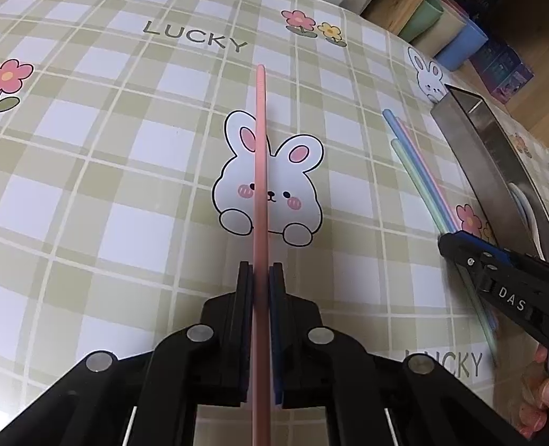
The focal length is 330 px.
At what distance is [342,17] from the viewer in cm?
35.0

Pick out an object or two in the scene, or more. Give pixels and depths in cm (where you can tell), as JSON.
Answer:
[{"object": "worktop", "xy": [48, 163], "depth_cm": 15.2}, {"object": "pink chopstick", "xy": [259, 173]}]

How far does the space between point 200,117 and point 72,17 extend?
0.165 meters

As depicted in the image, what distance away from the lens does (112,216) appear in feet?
0.517

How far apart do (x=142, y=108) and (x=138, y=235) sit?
9.0cm

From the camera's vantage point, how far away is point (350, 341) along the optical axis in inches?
3.22

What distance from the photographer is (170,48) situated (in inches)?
8.92

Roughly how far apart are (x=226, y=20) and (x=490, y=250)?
0.308 metres

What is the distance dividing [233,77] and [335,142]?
0.312ft

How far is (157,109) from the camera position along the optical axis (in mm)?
197

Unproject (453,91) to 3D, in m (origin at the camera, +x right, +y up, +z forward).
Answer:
(0.211, 0.147, 0.318)

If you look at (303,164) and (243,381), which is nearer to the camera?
(243,381)

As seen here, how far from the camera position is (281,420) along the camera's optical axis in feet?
0.480

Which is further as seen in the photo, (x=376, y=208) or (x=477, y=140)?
(x=477, y=140)

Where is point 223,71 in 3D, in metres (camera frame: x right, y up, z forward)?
(-0.040, 0.119, 0.236)

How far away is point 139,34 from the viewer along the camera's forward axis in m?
0.220

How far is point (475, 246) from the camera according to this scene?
0.210m

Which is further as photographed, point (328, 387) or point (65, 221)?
point (65, 221)
